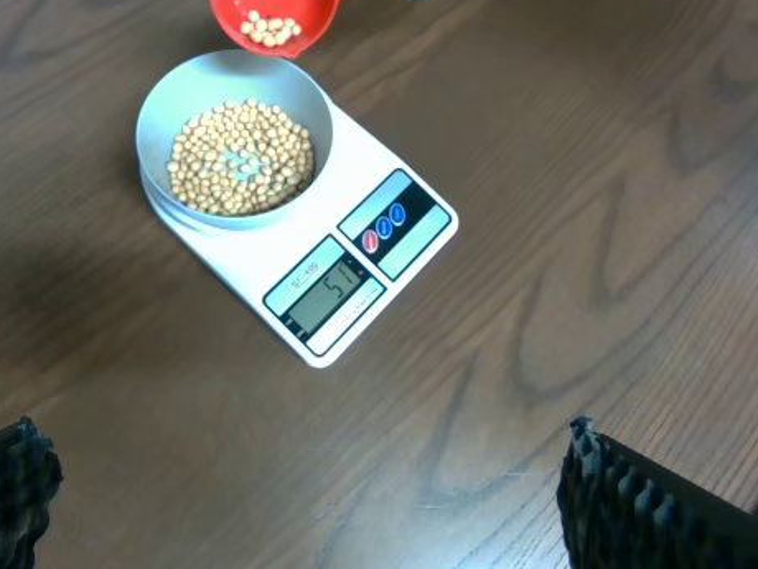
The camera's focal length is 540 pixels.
Width across the scale, please. Answer in cm. Just the number.
20.7
At what distance from the camera does the scale appear, in cm? Just the number.
36.6
